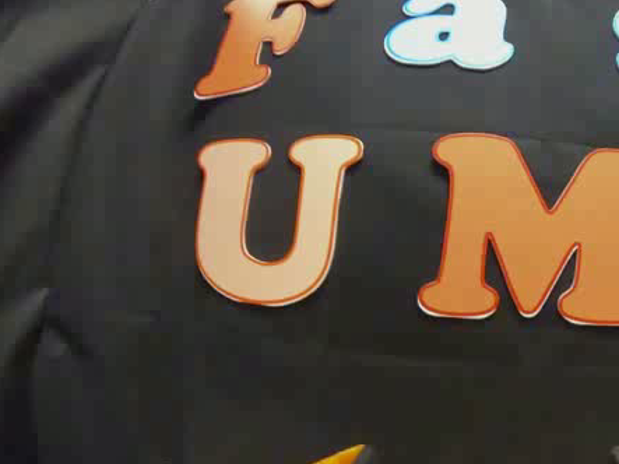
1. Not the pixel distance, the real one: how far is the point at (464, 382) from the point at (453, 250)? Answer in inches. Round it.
9 inches
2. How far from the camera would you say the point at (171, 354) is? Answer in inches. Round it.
32 inches
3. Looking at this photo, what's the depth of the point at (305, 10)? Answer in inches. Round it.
34 inches
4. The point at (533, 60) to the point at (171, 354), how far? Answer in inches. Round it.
36 inches
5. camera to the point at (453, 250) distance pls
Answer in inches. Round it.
26 inches
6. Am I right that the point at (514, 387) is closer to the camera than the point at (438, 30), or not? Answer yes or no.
yes
